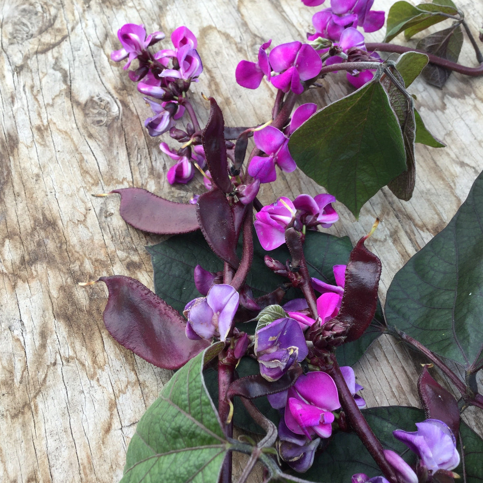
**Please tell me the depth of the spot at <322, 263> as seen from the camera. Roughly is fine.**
30 centimeters

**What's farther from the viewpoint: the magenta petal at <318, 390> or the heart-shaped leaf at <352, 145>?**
the heart-shaped leaf

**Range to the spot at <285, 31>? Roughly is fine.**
39 centimeters

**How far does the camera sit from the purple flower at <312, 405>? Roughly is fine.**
25 centimeters

